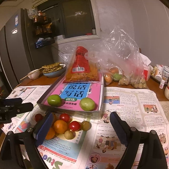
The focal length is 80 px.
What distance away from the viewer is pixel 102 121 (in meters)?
0.206

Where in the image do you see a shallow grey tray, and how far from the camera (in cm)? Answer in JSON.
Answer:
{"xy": [70, 111], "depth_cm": 21.4}

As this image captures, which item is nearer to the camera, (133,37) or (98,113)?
(98,113)

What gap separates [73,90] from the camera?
0.343 m

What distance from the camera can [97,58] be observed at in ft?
1.189

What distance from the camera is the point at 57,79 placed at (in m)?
0.396

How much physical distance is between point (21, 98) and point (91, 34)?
1348 millimetres

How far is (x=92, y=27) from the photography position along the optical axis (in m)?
1.122

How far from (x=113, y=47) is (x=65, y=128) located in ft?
1.170

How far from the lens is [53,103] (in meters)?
0.246

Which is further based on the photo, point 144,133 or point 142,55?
point 142,55

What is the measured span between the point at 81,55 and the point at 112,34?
19.3 centimetres

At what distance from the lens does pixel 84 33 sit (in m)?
1.201

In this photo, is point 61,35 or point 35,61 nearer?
point 35,61

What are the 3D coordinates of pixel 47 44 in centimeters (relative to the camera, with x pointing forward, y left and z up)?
(99.4, 53.9, 60.6)

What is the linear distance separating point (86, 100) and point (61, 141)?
133 mm

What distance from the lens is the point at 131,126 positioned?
0.563 ft

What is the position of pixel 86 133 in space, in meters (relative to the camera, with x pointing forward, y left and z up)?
(0.179, -0.007, -0.128)
